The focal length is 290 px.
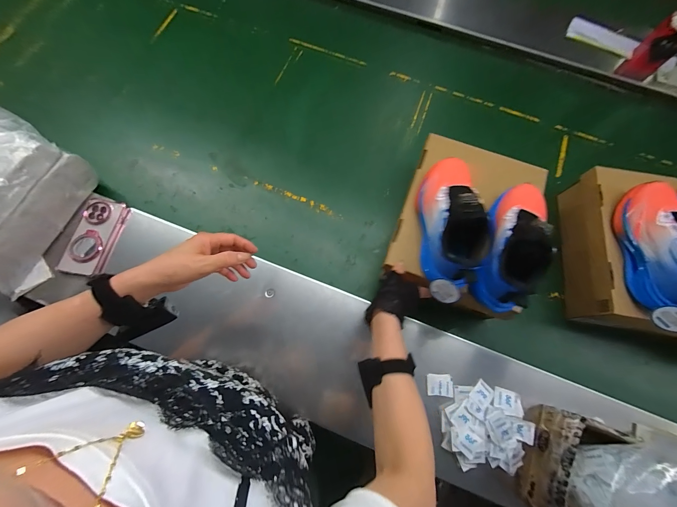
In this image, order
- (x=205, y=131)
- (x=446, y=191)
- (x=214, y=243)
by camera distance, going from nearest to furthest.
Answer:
(x=214, y=243)
(x=446, y=191)
(x=205, y=131)

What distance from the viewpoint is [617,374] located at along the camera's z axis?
591mm

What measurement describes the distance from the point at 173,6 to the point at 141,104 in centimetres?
30.4

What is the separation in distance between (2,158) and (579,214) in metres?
1.092

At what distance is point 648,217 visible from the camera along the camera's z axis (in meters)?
0.500

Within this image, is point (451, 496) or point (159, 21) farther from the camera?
point (451, 496)

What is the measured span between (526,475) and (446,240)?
0.421m

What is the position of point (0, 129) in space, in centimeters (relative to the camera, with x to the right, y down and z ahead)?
(-59.1, -21.8, 51.3)

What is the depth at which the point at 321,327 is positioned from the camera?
565 millimetres

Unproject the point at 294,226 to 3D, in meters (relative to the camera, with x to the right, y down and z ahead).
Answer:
(-0.099, -0.061, 0.657)

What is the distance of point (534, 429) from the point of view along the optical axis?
0.508m

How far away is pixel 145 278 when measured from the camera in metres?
0.336

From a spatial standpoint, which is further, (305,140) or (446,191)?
(305,140)

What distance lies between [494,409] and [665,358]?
418 mm

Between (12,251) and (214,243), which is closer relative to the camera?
(214,243)

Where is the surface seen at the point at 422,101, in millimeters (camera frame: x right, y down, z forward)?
(217, -391, 757)

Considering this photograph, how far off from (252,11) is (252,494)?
1.068 meters

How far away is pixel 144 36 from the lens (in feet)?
2.690

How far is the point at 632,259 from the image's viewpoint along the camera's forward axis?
1.663ft

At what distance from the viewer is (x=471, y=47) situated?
833 mm

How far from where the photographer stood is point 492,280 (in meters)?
0.444

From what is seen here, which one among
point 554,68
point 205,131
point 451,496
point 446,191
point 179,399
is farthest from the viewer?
point 451,496

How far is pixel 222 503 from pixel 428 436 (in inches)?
10.18
